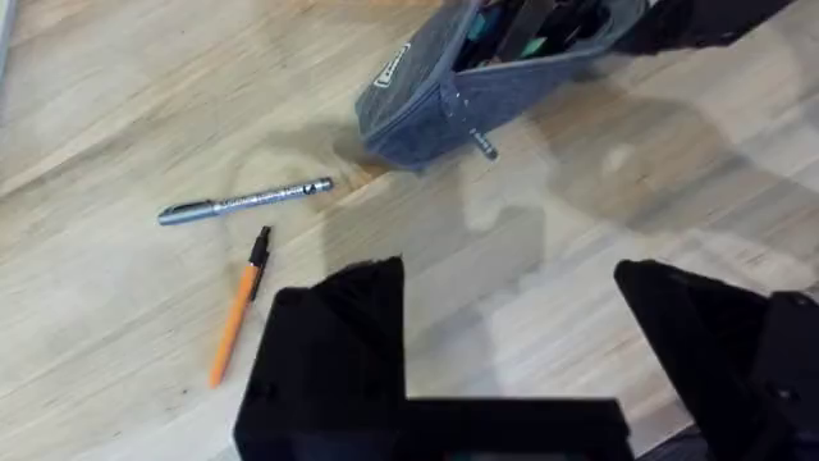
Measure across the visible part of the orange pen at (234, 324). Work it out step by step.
True span ≈ 14.6 cm
Opposite edges: (212, 387), (269, 227)
Span in pixels = √((269 - 212)² + (387 - 227)²) = 170 px
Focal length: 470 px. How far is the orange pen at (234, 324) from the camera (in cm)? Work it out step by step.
Distance from the camera = focal length × true span / span in pixels = 470 × 14.6 / 170 = 40.4 cm
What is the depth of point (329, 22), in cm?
38.3
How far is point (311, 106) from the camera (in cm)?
38.9
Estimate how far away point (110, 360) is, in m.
0.395
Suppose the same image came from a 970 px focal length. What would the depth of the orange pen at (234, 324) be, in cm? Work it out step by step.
Distance from the camera = focal length × true span / span in pixels = 970 × 14.6 / 170 = 83.3 cm
